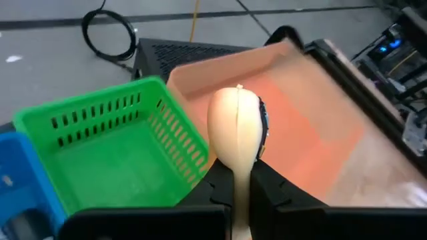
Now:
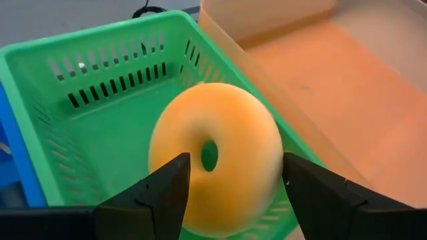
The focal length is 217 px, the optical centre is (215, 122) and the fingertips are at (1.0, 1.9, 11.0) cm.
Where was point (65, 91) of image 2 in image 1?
[56, 135]
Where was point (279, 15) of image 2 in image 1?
[227, 73]
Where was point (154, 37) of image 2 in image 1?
[134, 95]
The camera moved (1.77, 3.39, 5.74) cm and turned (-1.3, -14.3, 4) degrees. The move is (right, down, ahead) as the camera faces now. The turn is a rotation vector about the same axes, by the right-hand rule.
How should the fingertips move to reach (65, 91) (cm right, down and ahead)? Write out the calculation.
In image 1: (56, 135)
Lens distortion: small
With the camera's turn undone = (56, 135) rotated by (1.3, 14.3, -4) degrees = (129, 137)
Disparity in x = 129 - 65 = 64 px
Pixels from centre = 129 - 215 = -86 px
Depth = (focal length * move right - pixels from centre * move ahead) / disparity = (217 * 1.77 - (-86) * 5.74) / 64 = (384.09 - (-493.64)) / 64 = 877.73 / 64 = 13.7 cm
Right of the camera = (x - centre x) * depth / focal length = (65 - 215) * 13.7 / 217 = -9.5 cm
Down from the camera = (y - centre y) * depth / focal length = (91 - 122) * 13.7 / 217 = -2.0 cm
From the fingertips = (right, down, depth) - fingertips = (-9.5, -2.0, 13.7) - (1.0, 1.9, 11.0) = (-10.5, -3.9, 2.7) cm
Would the fingertips close on that exact spot? no
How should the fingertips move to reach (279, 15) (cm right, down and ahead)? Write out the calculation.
In image 1: (227, 73)
Lens distortion: small
With the camera's turn undone = (227, 73) rotated by (1.3, 14.3, -4) degrees = (280, 63)
Disparity in y = 63 - 15 = 48 px
Pixels from centre = 63 - 122 = -59 px
Depth = (focal length * move down - pixels from centre * move ahead) / disparity = (217 * 3.39 - (-59) * 5.74) / 48 = (735.63 - (-338.66)) / 48 = 1074.29 / 48 = 22.4 cm
Right of the camera ≈ 6.7 cm
Down from the camera ≈ -11.2 cm
From the fingertips = (right, down, depth) - fingertips = (6.7, -11.2, 22.4) - (1.0, 1.9, 11.0) = (5.7, -13.1, 11.4) cm
Would the fingertips close on that exact spot? no
